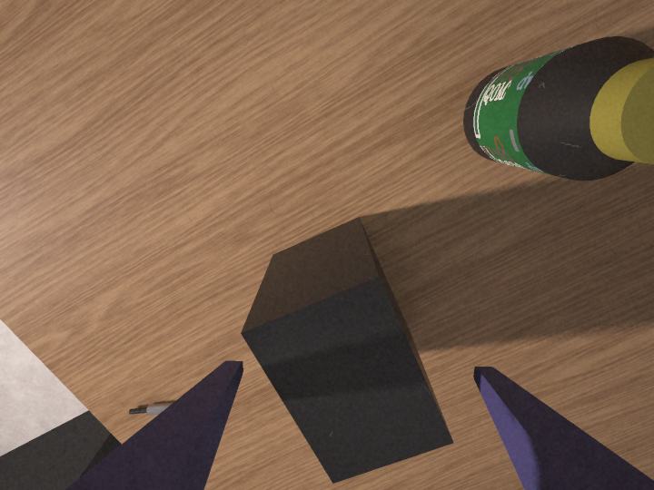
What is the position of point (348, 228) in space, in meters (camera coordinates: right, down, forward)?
(0.012, -0.009, 0.203)

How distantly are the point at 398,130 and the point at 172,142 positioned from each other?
0.124 m

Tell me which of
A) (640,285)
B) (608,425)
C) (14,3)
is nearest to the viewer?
(14,3)

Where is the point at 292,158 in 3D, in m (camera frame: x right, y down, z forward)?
(-0.019, -0.048, 0.204)

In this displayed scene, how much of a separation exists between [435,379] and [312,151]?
0.174m

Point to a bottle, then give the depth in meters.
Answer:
(569,111), 0.121 meters

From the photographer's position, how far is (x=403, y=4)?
0.181m

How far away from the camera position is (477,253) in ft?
0.729

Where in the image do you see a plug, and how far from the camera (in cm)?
(151, 409), 25.3 cm

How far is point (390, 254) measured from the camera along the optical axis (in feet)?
0.730

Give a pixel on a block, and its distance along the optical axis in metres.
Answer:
(343,355), 0.143 metres

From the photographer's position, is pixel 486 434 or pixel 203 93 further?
pixel 486 434

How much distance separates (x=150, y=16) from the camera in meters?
0.182

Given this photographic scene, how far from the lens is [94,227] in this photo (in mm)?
217

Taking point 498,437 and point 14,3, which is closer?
point 14,3

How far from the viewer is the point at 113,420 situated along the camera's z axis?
264 millimetres

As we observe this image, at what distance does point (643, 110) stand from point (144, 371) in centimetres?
28.8

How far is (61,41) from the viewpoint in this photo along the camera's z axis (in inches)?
7.32

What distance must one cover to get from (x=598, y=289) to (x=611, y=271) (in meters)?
0.013

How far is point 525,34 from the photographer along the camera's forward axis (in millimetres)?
185
